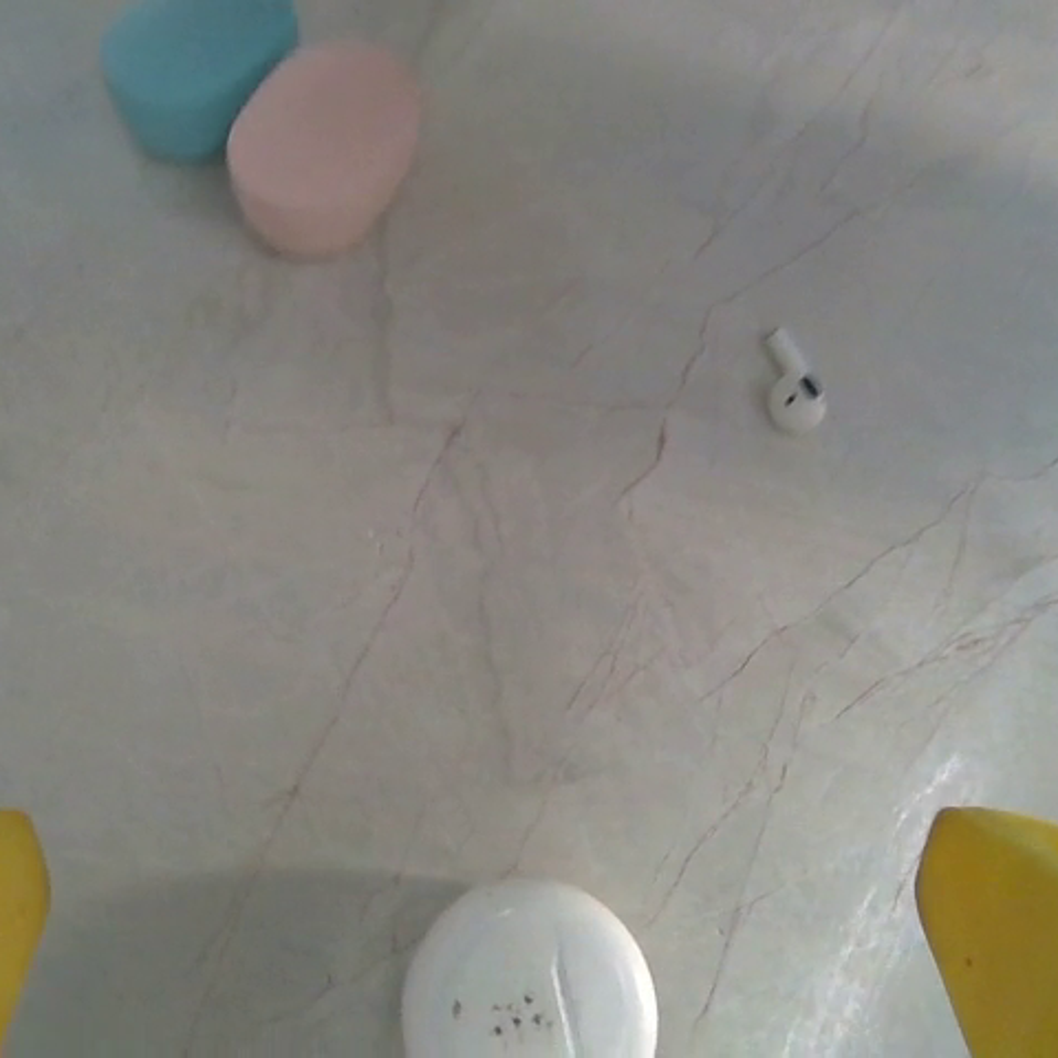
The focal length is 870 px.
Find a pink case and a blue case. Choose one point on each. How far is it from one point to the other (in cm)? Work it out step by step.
Pink case: pixel (322, 142), depth ~ 22.2 cm
Blue case: pixel (186, 65), depth ~ 22.7 cm
Difference across the image ~ 4.4 cm
Depth difference = 22.7 - 22.2 = 0.5 cm
Distance = sqrt(difference across the image**2 + depth difference**2) = sqrt(4.4**2 + 0.5**2) = 4.4 cm
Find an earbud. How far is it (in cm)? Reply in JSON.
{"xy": [799, 397], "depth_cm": 22.5}
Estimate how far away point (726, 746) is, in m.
0.202
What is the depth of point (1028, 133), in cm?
27.9
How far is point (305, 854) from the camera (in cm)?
18.6
